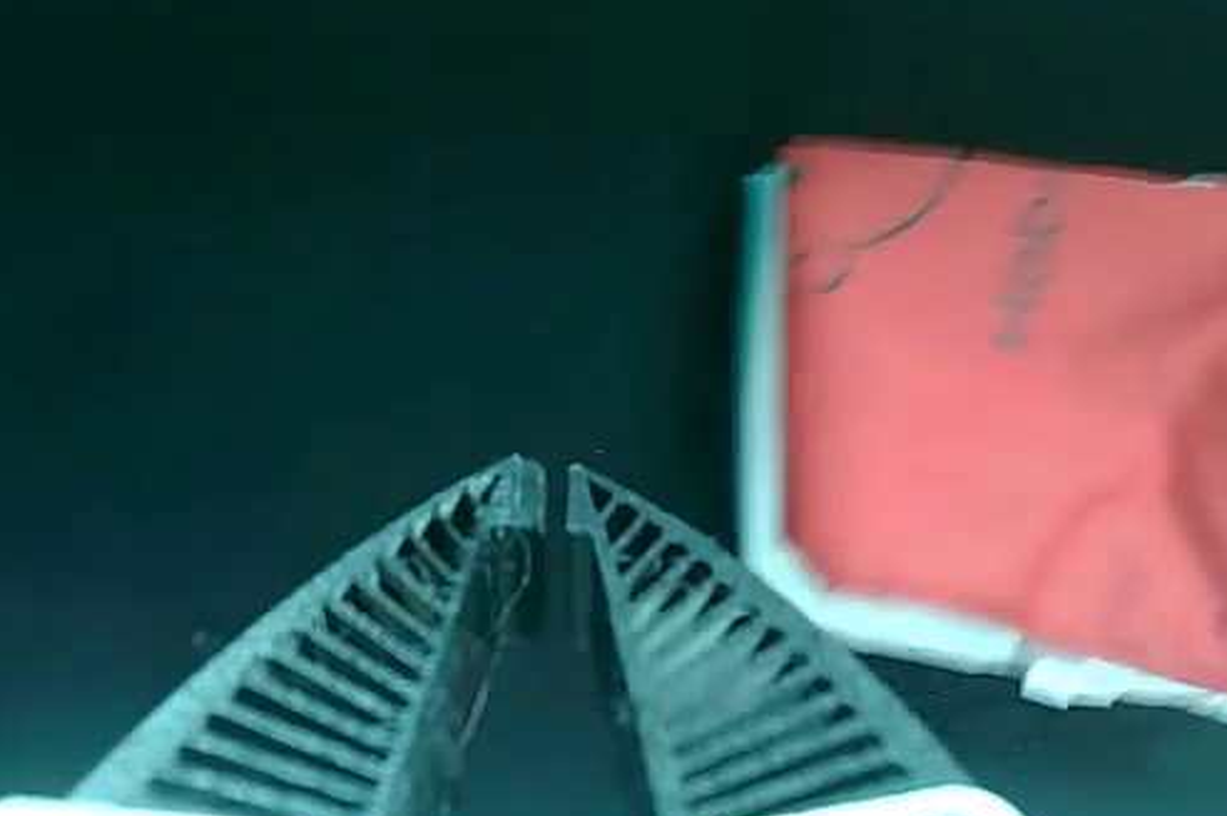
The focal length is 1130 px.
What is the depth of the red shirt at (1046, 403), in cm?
34.0
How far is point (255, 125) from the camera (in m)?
0.395
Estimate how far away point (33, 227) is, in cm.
37.7
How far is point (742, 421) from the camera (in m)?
0.350
